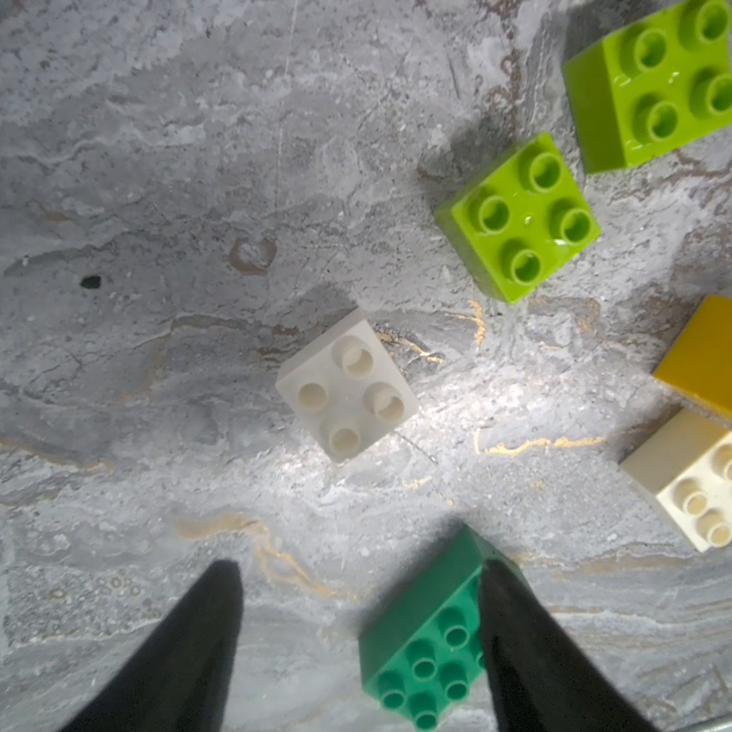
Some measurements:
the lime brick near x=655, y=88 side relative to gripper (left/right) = Right.
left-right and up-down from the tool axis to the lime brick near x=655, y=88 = Right 7.6 cm / up 9.7 cm.
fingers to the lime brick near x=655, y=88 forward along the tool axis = 6.3 cm.
